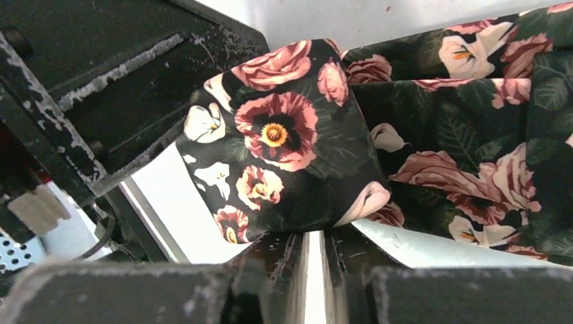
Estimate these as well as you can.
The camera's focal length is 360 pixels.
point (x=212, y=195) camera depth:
0.113 m
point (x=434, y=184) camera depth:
0.101 m
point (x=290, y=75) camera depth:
0.093 m
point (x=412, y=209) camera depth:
0.113 m
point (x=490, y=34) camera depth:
0.084 m
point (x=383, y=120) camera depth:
0.108 m
